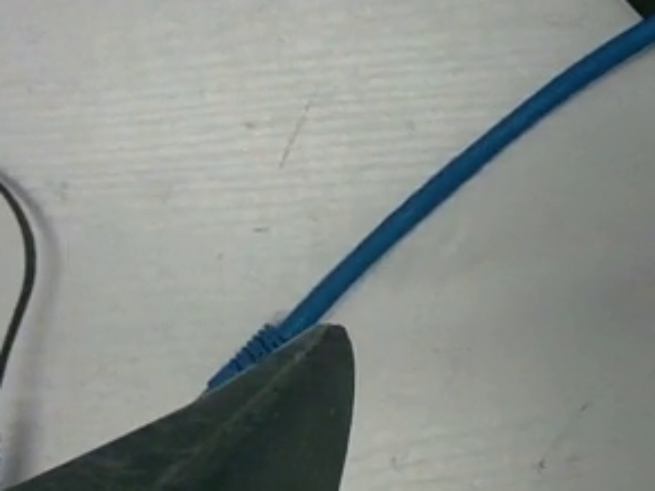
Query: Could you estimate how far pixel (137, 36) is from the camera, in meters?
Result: 0.252 m
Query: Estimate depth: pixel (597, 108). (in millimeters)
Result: 231 mm
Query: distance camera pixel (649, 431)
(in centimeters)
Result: 23.6 cm
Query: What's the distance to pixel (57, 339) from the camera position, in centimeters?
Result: 26.4 cm
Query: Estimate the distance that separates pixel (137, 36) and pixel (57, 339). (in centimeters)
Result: 7.8 cm
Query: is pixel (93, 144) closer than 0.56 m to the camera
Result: yes
